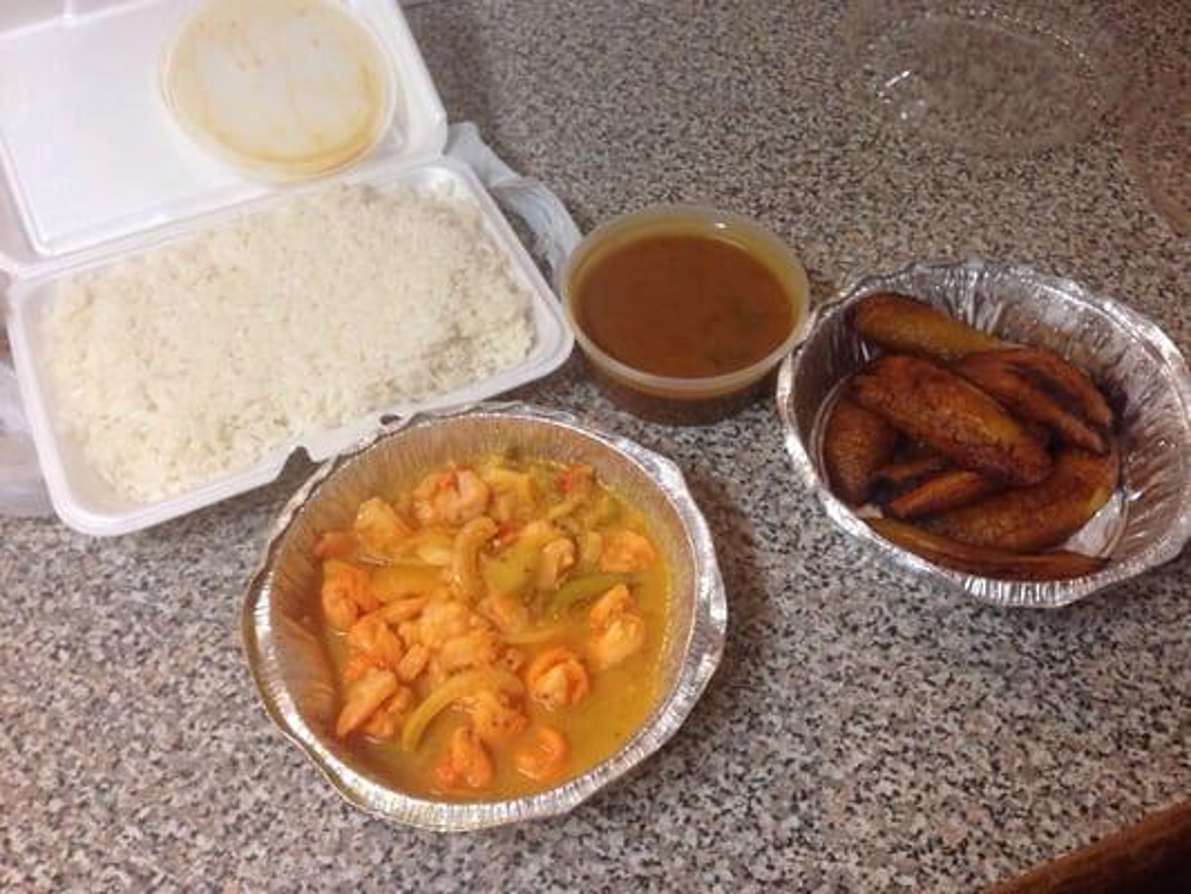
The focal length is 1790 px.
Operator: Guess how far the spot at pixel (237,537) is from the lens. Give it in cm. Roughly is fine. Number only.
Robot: 78
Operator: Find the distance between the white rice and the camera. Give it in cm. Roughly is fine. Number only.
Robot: 80
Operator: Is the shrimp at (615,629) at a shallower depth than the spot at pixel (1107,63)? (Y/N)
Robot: Y
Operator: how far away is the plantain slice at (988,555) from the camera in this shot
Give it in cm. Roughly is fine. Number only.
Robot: 73
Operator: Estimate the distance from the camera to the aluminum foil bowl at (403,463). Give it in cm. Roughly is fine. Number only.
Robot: 76
